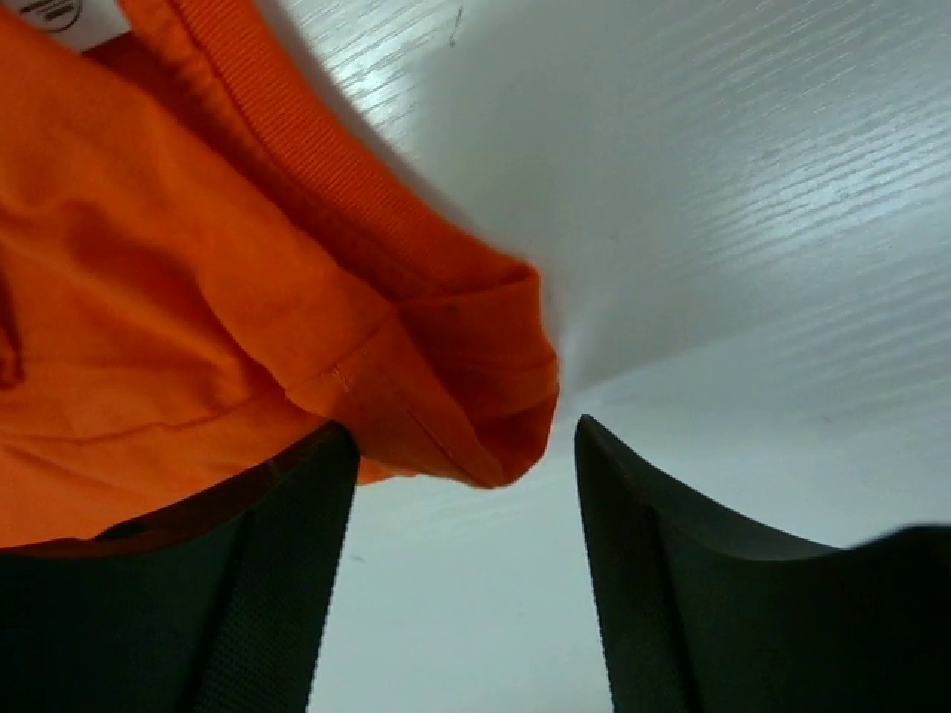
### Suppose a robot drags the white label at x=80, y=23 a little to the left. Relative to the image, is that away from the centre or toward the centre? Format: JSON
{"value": "away from the centre"}

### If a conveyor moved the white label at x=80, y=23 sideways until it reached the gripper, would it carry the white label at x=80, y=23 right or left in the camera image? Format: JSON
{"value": "right"}

